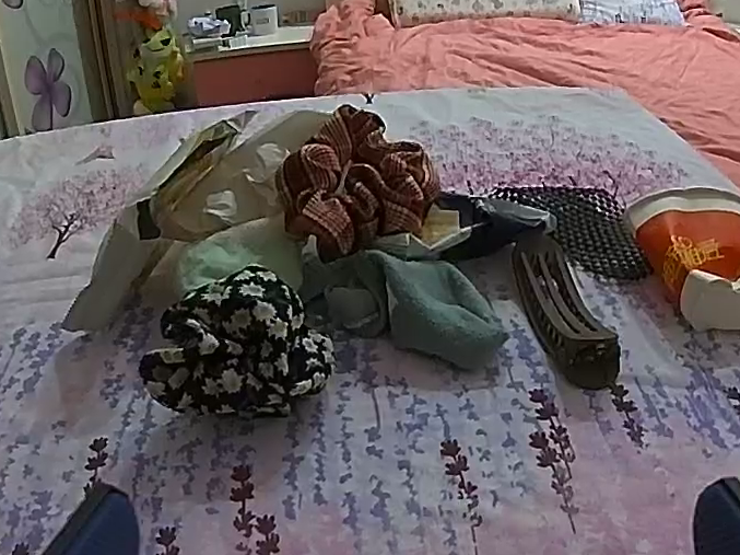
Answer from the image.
If the black floral scrunchie at pixel (236, 345) and the red plaid scrunchie at pixel (352, 178) were packed into a tray keeping their left-to-right order from the photo, which end would the red plaid scrunchie at pixel (352, 178) go in, left or right?
right

Suppose the black floral scrunchie at pixel (236, 345) is centered in the frame; which way should the camera turn to center the red plaid scrunchie at pixel (352, 178) instead, left or right?
right

With the camera held level facing south, which way from centre lies the dark brown plastic tray at pixel (564, 315), west or east?
west

If pixel rows were numbered from the bottom of the photo upward, which of the red plaid scrunchie at pixel (352, 178) or the black floral scrunchie at pixel (236, 345) would sit on a higher-numbered row?
the red plaid scrunchie

Suppose the arm on whichever side of the frame is closer handles the crumpled foil wrapper. Is that the left-side arm?
yes

